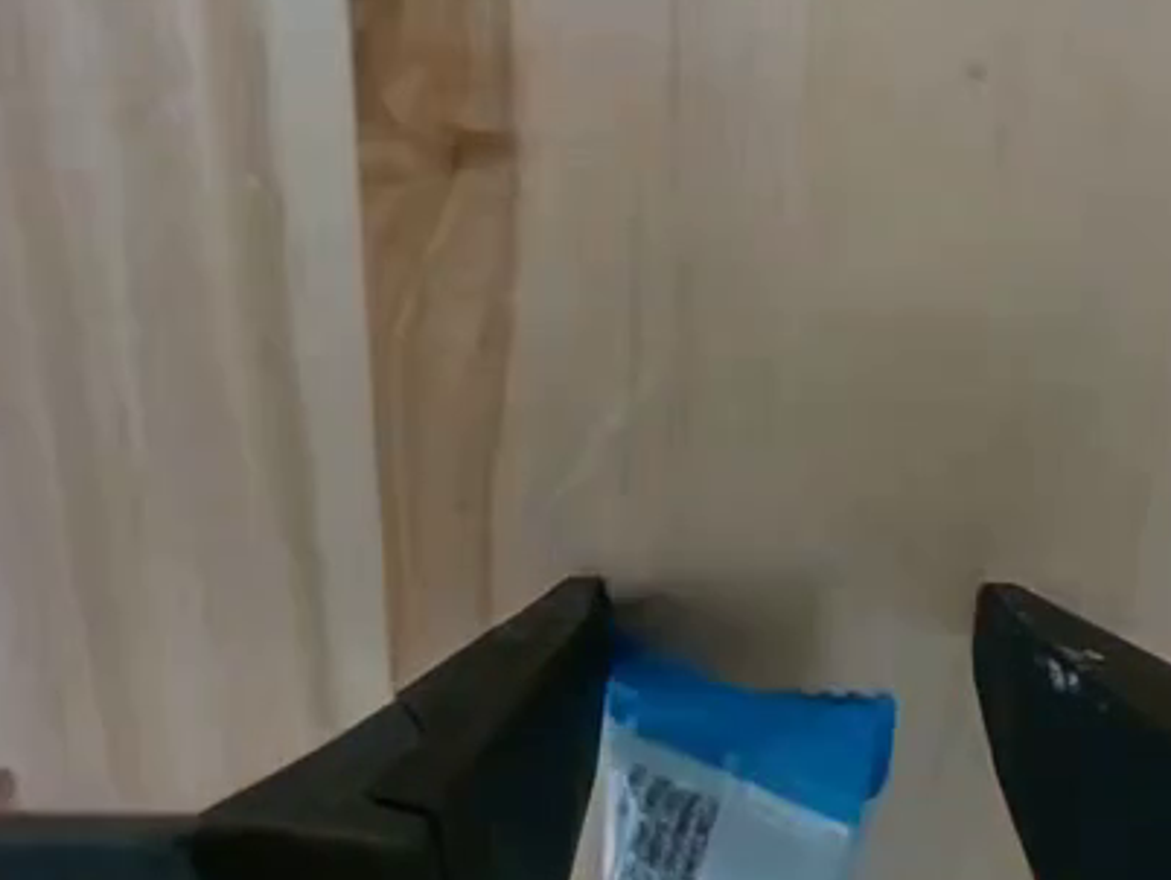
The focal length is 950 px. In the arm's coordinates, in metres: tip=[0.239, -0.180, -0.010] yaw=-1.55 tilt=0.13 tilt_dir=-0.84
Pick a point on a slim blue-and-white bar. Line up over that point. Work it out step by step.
Slim blue-and-white bar: at (723, 826)
Going straight down, the gripper lands at: (796, 622)
Error right in the image ≈ -0.010 m
Error up in the image ≈ -0.015 m
Image right, in the arm's axes = (cos(yaw), sin(yaw)) = (cos(-1.55), sin(-1.55)) = (0.021, -1.000)
Image up, in the arm's axes = (-sin(yaw), cos(yaw)) = (1.000, 0.021)
Move = error right · image right + error up · image up = -0.010 · (0.021, -1.000) + (-0.015) · (1.000, 0.021) = (-0.015, 0.010) m
Target = tip + move = (0.239, -0.180) + (-0.015, 0.010) = (0.224, -0.170) m
Distance to move = √((-0.015)² + 0.010²) = 0.018 m
Lined up to begin with (within 0.02 m)? 0.018 < 0.02, so yes
